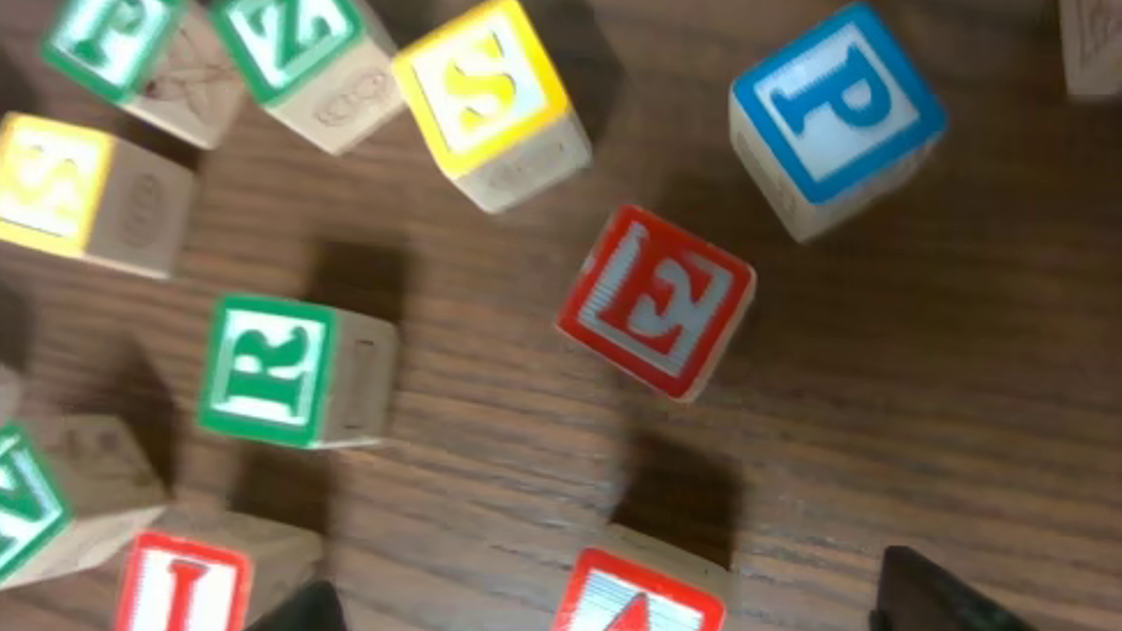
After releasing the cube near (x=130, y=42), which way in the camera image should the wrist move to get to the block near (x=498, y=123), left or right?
Right.
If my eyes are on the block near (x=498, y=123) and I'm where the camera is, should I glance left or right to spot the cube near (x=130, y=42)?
Left.
